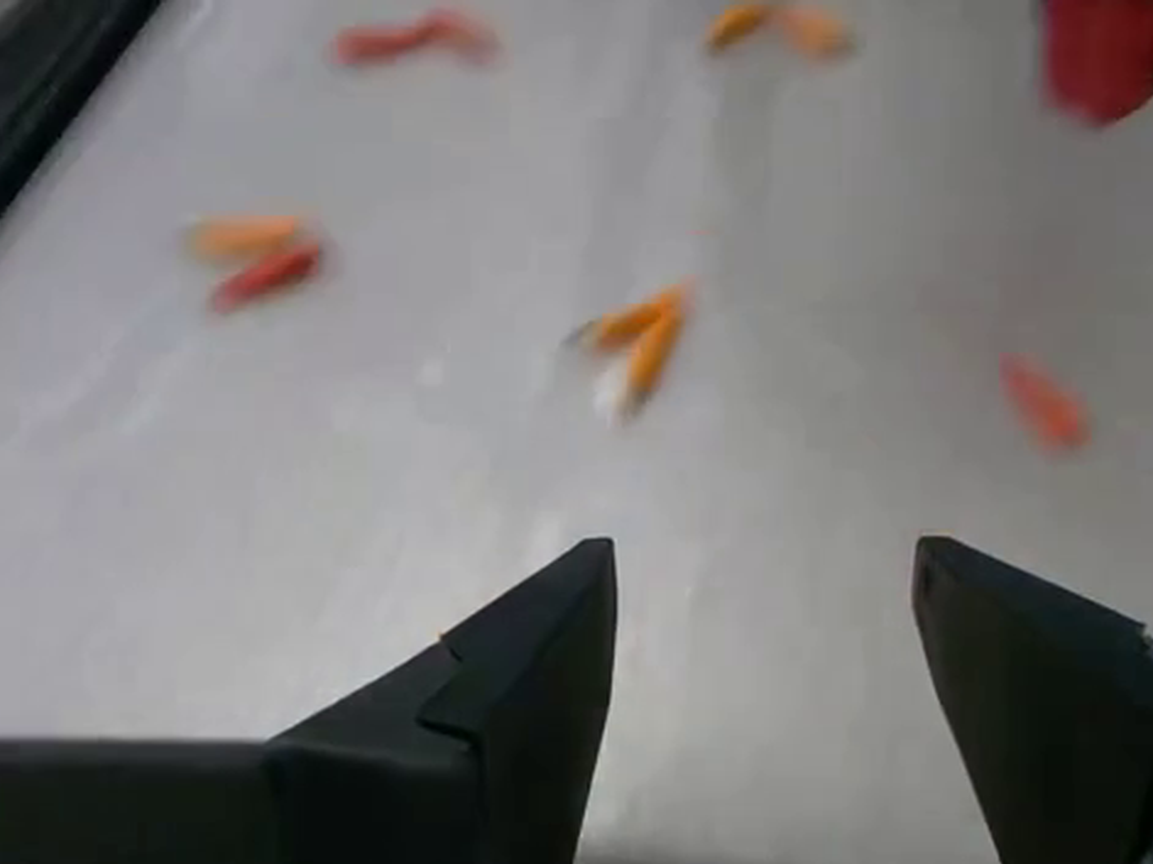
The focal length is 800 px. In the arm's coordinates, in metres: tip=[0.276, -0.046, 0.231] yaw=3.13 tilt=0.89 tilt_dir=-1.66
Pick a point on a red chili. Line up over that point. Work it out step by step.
Red chili: at (280, 268)
Where the gripper would land: (658, 801)
Error right in the image ≈ -0.203 m
Error up in the image ≈ 0.249 m
Image right, in the arm's axes = (cos(yaw), sin(yaw)) = (cos(3.13), sin(3.13)) = (-1.000, 0.012)
Image up, in the arm's axes = (-sin(yaw), cos(yaw)) = (-0.012, -1.000)
Move = error right × image right + error up × image up = -0.203 × (-1.000, 0.012) + 0.249 × (-0.012, -1.000) = (0.200, -0.251) m
Target = tip + move = (0.276, -0.046) + (0.200, -0.251) = (0.476, -0.297) m
Distance to move = √(0.200² + (-0.251)²) = 0.321 m
Lined up before the move (within 0.02 m)? 0.321 ≥ 0.02, so no
